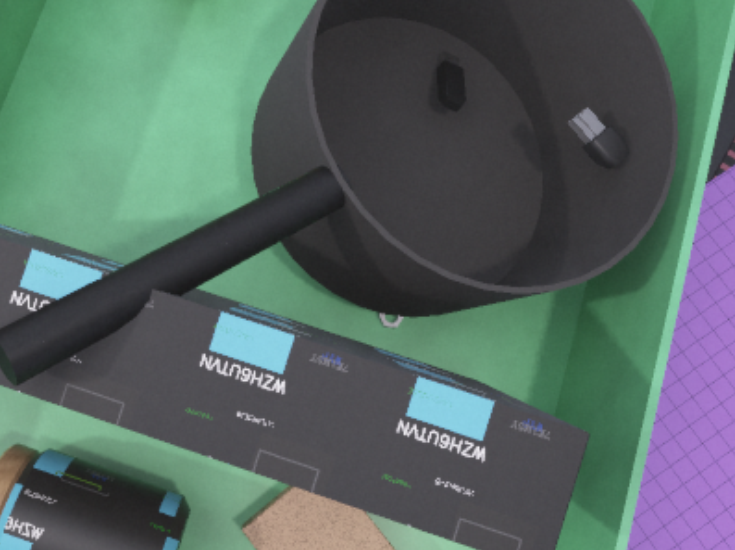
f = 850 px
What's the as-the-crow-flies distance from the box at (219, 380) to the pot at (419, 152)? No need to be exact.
Straight line: 10 inches.
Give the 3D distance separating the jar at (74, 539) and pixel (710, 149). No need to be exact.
The distance is about 15 inches.
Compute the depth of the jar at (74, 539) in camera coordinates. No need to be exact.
The jar at (74, 539) sits about 16 inches away.
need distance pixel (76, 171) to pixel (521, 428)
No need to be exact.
My estimate is 13 inches.
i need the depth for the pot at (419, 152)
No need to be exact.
Roughly 21 inches from the viewpoint.
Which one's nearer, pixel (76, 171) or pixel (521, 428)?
Pixel (521, 428) is nearer the lens.
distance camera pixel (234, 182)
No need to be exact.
21 inches or so.
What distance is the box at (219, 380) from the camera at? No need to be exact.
It's 13 inches away.
